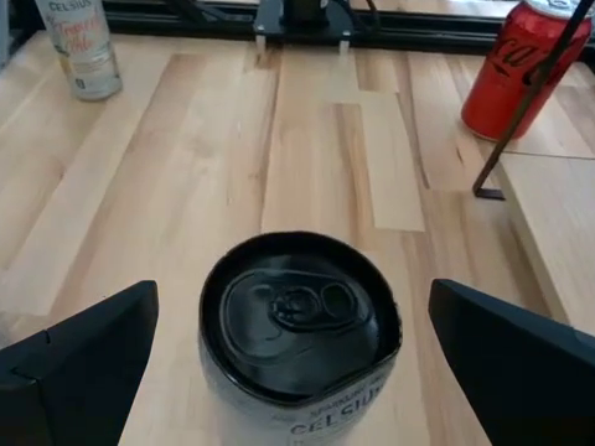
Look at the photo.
> Tell me how to nudge the arm so it's aiming right at the black-topped can at column 299, row 325.
1mm left, 7mm down
